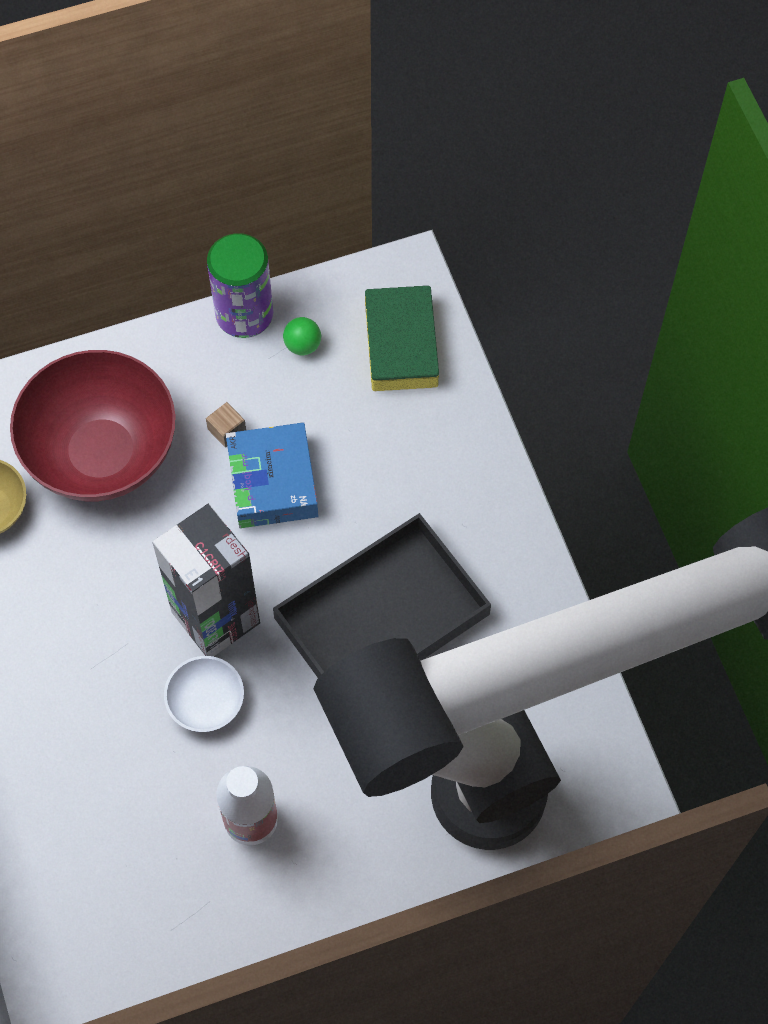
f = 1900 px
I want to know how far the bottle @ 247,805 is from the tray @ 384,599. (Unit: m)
0.31 m.
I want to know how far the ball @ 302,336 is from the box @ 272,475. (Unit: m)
0.17 m.
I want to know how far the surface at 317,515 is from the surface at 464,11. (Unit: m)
1.64 m.
